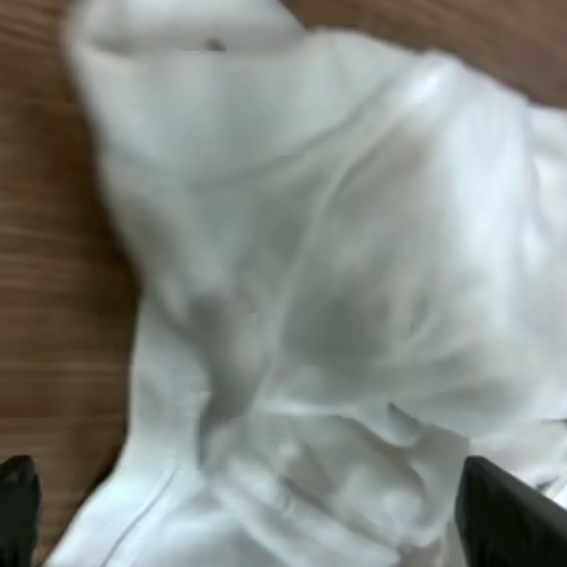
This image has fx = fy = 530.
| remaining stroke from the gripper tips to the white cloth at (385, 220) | 2.9 centimeters |
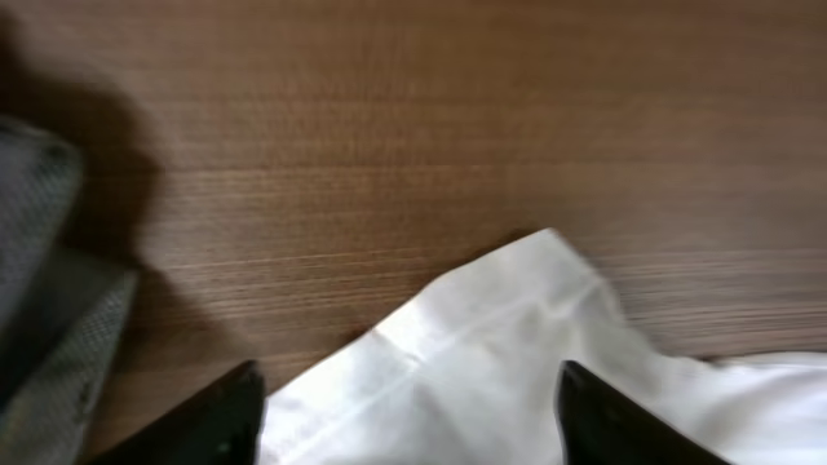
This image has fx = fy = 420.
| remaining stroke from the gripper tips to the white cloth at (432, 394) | 4.5 centimeters |
